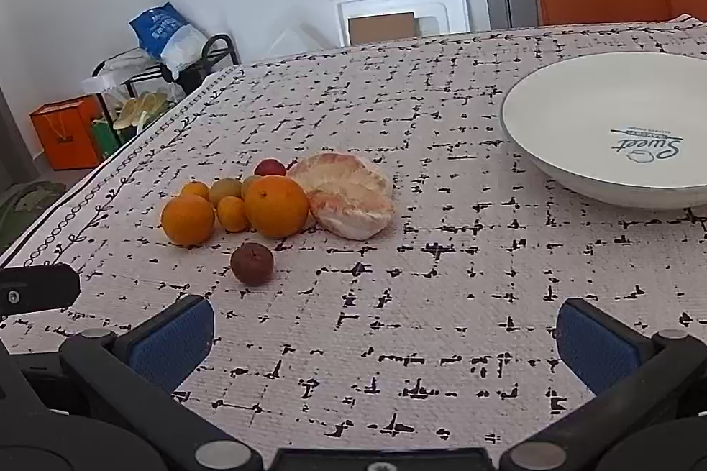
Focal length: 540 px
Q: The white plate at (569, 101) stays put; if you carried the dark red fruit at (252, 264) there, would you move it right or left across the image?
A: Right
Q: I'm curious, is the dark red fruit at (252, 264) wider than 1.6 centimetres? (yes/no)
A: Yes
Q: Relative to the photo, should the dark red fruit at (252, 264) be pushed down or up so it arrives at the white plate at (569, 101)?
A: Up
